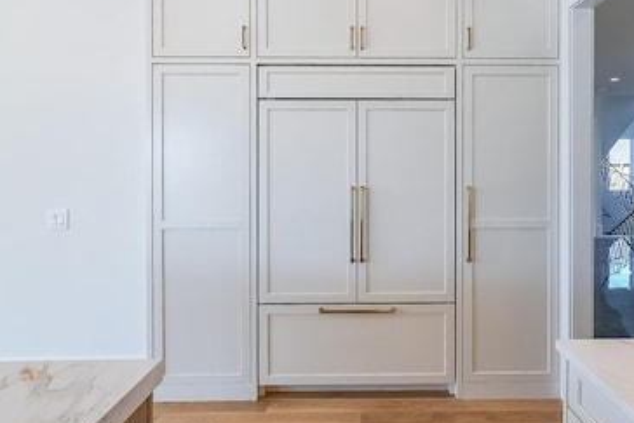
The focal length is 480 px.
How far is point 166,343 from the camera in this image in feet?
9.49

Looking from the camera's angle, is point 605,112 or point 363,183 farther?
point 605,112

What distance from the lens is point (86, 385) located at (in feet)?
3.80

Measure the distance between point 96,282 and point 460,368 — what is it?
2.17m

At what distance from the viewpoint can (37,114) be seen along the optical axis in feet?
9.75

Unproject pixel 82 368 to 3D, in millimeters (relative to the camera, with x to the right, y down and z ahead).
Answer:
(-551, 371, 1268)

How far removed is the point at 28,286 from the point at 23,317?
0.19m

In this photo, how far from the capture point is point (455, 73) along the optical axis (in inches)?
102

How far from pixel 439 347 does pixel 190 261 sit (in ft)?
4.89

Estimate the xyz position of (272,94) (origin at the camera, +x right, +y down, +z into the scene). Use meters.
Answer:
(-0.23, -0.66, 2.70)

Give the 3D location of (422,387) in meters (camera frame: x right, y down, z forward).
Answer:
(0.64, 1.02, 2.84)

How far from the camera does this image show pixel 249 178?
9.02 ft

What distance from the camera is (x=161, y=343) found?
9.48 ft

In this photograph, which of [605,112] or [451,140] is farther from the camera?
[605,112]

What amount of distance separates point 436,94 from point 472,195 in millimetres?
607

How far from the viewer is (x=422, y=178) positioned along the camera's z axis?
2653 mm

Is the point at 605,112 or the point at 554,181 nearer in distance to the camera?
the point at 554,181

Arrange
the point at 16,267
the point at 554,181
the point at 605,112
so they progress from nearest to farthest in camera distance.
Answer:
1. the point at 554,181
2. the point at 16,267
3. the point at 605,112

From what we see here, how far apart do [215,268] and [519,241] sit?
1736 mm

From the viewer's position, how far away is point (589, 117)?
2.45 meters

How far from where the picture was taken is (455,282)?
2.68m

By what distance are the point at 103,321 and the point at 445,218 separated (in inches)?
81.8

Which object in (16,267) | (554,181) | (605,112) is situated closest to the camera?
(554,181)
